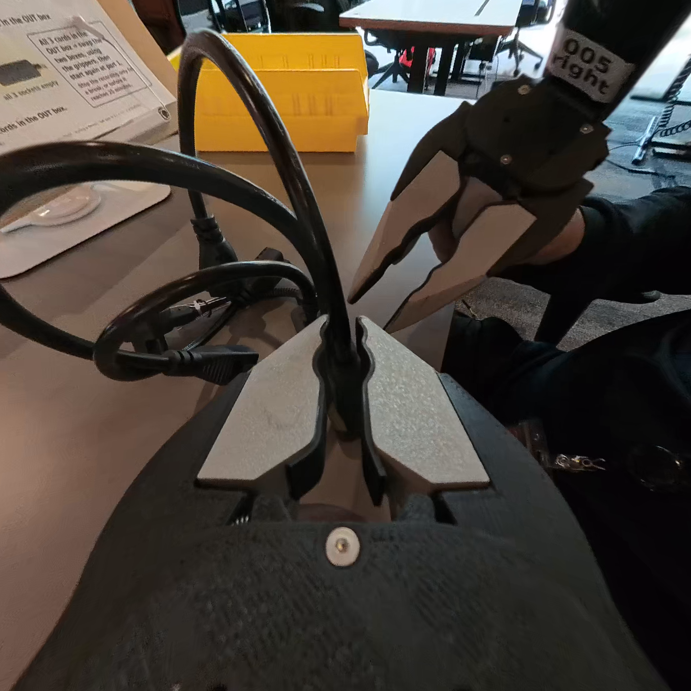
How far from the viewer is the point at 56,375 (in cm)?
24.2

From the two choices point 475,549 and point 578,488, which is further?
point 578,488

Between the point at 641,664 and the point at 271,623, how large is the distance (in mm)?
53

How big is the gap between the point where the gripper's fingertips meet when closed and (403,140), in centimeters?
49.4

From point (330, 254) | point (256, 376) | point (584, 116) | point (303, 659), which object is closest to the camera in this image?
point (303, 659)

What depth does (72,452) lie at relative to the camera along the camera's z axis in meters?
0.206

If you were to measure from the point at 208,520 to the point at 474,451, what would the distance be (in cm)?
6.0

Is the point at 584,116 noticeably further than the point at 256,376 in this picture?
Yes

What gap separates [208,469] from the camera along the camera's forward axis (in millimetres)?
66

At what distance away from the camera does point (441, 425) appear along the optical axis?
77 millimetres

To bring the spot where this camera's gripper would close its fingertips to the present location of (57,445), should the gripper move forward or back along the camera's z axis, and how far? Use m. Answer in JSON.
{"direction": "forward", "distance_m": 0.056}

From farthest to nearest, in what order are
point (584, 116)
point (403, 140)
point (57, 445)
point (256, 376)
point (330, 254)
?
point (403, 140), point (57, 445), point (584, 116), point (330, 254), point (256, 376)

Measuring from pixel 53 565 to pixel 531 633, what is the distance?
0.825 ft

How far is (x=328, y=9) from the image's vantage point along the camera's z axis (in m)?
1.572

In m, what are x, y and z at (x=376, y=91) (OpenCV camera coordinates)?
(0.068, -0.560, 0.640)

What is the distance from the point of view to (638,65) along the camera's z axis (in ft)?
0.403

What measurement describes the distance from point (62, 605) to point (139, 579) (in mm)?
194

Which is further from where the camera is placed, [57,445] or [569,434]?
[569,434]

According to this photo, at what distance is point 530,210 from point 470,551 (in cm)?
17.3

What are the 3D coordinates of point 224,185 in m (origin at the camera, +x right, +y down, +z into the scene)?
(-0.040, -0.052, 0.094)

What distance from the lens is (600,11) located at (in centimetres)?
11.4

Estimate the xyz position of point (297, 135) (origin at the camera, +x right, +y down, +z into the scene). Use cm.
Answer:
(-7.5, -32.5, 44.9)

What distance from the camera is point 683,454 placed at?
0.629ft

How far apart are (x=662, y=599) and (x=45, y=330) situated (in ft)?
1.199

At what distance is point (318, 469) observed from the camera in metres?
0.077

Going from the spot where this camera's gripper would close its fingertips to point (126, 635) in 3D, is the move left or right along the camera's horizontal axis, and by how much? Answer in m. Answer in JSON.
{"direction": "left", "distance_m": 0.031}

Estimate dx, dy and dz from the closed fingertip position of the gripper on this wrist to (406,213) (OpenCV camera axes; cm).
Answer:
(3.6, -6.2, 1.7)
